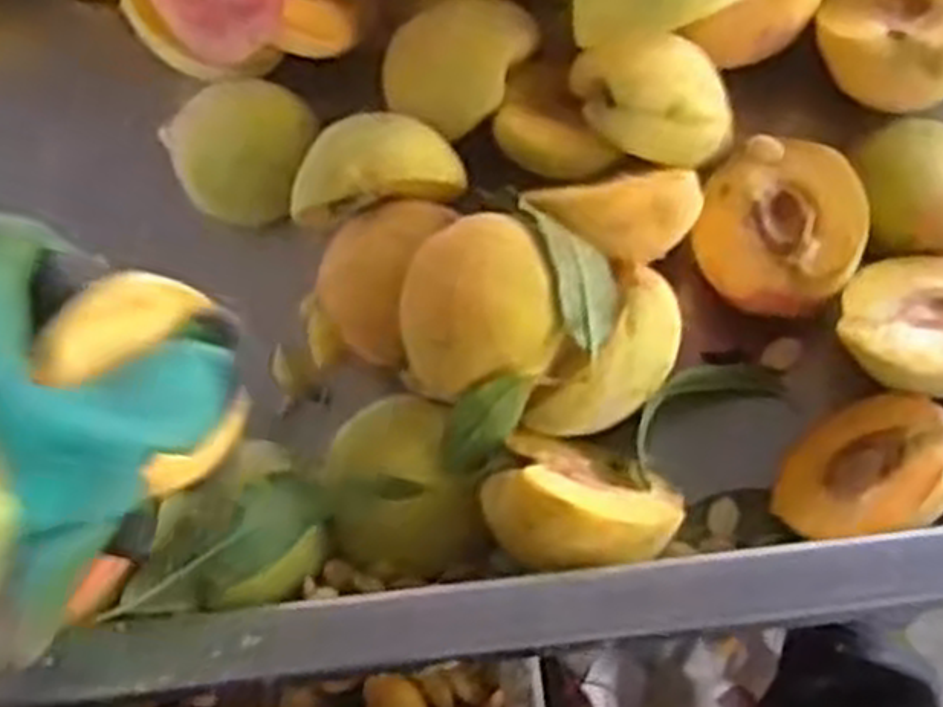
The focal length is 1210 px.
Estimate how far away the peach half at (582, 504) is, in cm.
38.6
